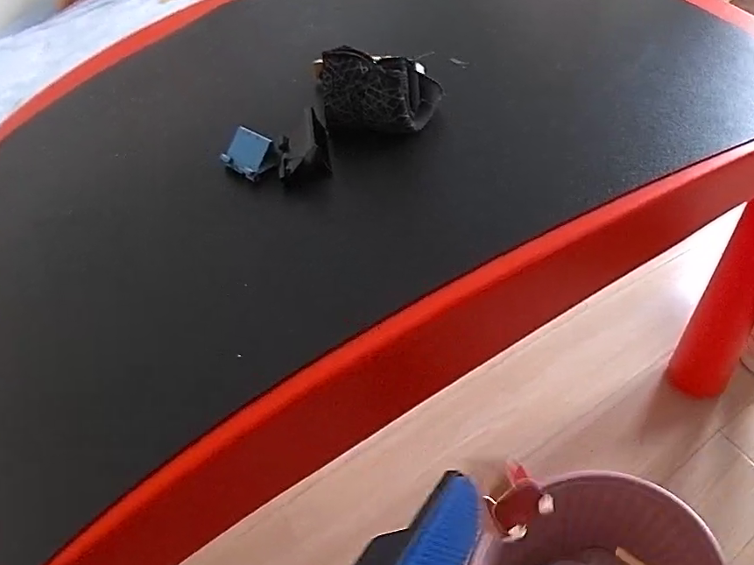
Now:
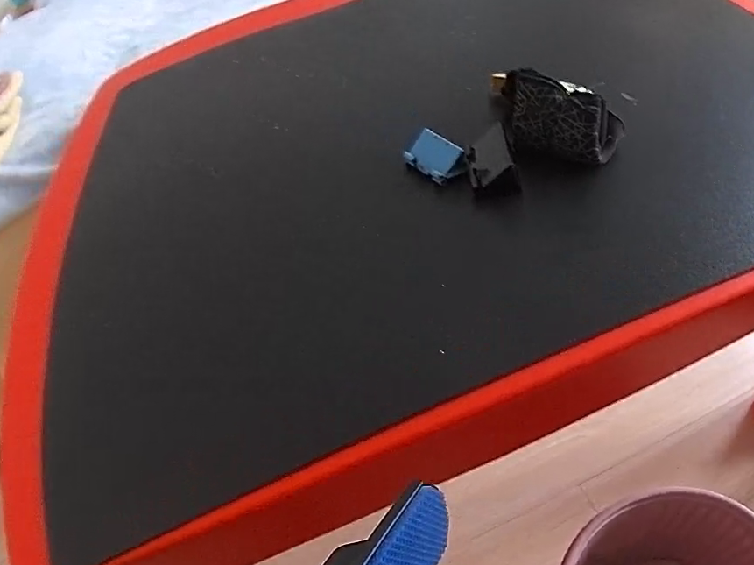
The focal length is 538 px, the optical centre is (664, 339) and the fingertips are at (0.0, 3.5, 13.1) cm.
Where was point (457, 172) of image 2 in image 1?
[269, 165]
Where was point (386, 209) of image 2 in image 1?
[208, 217]
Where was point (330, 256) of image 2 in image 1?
[153, 272]
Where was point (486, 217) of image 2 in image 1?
[299, 205]
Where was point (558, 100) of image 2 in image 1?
[362, 71]
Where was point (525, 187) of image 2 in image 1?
[337, 168]
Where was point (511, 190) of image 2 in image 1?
[322, 173]
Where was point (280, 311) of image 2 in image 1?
[112, 335]
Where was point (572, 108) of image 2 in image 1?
[376, 76]
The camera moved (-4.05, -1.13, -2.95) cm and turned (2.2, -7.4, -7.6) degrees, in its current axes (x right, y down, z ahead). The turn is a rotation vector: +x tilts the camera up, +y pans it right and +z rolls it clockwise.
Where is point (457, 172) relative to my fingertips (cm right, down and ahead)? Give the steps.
Match in image 1: (269, 165)
Lens distortion: too large to triangulate
Depth by eye ≈ 24.6 cm
Right of the camera ≈ -10.4 cm
Down from the camera ≈ -8.3 cm
Offset = (right, down, depth) - fingertips = (-10.4, -8.3, 24.6) - (0.0, 3.5, 13.1) = (-10.4, -11.8, 11.5) cm
Between the fingers? no
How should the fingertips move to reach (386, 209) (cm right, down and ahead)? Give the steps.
Match in image 1: (208, 217)
Lens distortion: too large to triangulate
Depth by eye ≈ 22.5 cm
Right of the camera ≈ -13.2 cm
Down from the camera ≈ -6.1 cm
Offset = (right, down, depth) - fingertips = (-13.2, -6.1, 22.5) - (0.0, 3.5, 13.1) = (-13.2, -9.6, 9.4) cm
Between the fingers? no
